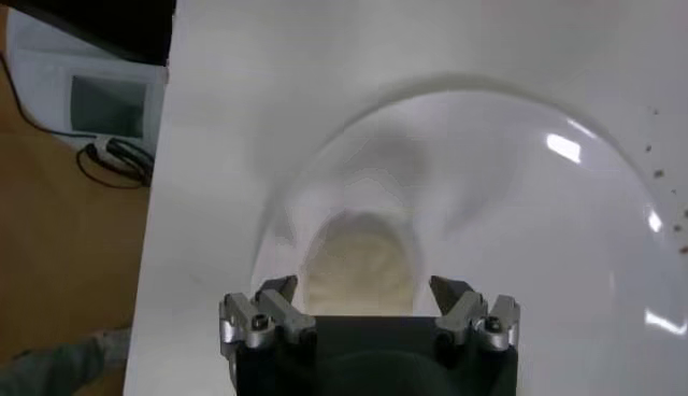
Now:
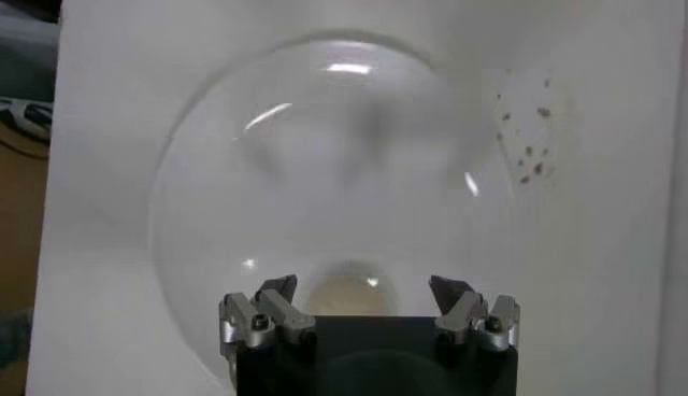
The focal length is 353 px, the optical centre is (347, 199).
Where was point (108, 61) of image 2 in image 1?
[210, 115]
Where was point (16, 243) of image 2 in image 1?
[90, 268]
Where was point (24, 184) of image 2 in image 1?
[99, 211]
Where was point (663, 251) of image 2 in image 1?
out of view
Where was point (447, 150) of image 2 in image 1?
[589, 214]
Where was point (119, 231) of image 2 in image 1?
[214, 299]
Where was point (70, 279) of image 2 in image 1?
[162, 349]
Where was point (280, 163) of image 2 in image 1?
[391, 227]
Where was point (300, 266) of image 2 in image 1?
hidden
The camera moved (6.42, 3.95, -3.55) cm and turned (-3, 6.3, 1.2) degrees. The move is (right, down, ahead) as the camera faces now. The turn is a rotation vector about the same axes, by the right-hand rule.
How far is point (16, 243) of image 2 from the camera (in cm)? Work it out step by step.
Match in image 1: (90, 268)
Lens distortion: small
With the camera's turn undone = (90, 268) rotated by (3, -6.3, -1.2) degrees = (30, 261)
Disparity in y = 261 − 243 = 18 px
Pixels from centre = 261 − 199 = 62 px
Depth = (focal length × move down − pixels from centre × move ahead) / disparity = (353 × 3.95 − 62 × (-3.55)) / 18 = (1394.35 − (-220.1)) / 18 = 1614.45 / 18 = 89.7 cm
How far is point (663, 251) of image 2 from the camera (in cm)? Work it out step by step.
Match in image 1: out of view, so can't triangulate
Depth by eye ≈ 36.4 cm
